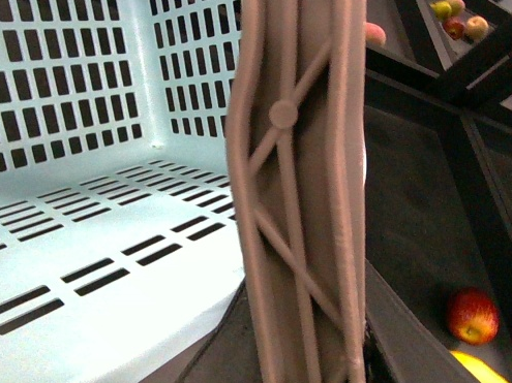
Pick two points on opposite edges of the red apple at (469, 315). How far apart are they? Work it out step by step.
Physical size ≈ 8.2 cm
Edges: (447, 315), (499, 315)
Size in pixels = 499 − 447 = 52 px
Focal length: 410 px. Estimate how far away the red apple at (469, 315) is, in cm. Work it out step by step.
Depth = focal length × physical size ÷ size in pixels = 410 × 8.2 ÷ 52 = 64.7 cm
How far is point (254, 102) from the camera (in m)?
0.074
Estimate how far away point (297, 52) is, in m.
0.071
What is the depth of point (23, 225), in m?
0.243
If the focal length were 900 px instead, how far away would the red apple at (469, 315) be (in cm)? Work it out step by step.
Depth = focal length × physical size ÷ size in pixels = 900 × 8.2 ÷ 52 = 141.9 cm
